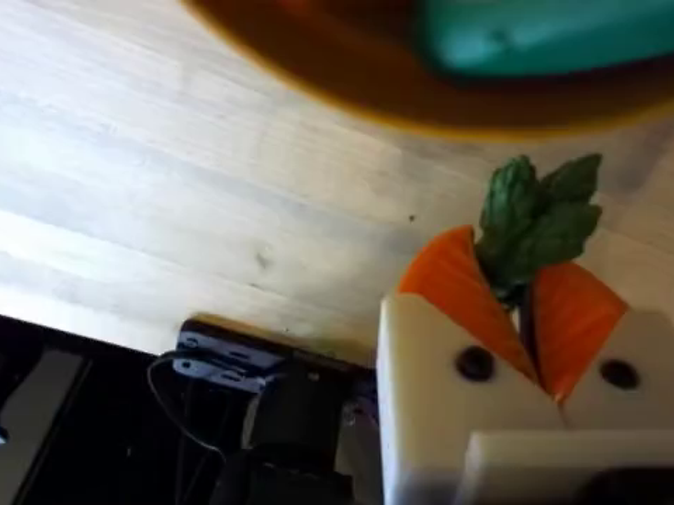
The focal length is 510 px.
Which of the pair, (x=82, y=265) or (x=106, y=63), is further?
(x=82, y=265)

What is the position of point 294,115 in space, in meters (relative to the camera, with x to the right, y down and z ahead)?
(-0.019, -0.061, 0.229)

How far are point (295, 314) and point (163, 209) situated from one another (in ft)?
0.340

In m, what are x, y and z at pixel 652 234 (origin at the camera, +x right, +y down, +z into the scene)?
(0.153, -0.009, 0.241)

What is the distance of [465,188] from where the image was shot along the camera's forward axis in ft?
0.790

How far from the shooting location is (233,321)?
346mm

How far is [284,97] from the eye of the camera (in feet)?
0.730

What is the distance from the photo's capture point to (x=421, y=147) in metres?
0.230

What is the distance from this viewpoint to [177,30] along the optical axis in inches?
8.24

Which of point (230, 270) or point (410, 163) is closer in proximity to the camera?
point (410, 163)

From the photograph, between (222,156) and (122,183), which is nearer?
(222,156)

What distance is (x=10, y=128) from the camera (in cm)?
25.9

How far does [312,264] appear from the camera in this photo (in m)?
0.295

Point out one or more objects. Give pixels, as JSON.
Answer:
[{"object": "green leafy vegetable", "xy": [535, 218]}]

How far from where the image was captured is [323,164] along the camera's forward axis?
0.245 meters

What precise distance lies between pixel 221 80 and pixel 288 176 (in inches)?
2.12

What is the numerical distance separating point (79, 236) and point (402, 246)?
18.9 cm

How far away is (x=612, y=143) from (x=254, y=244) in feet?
0.611
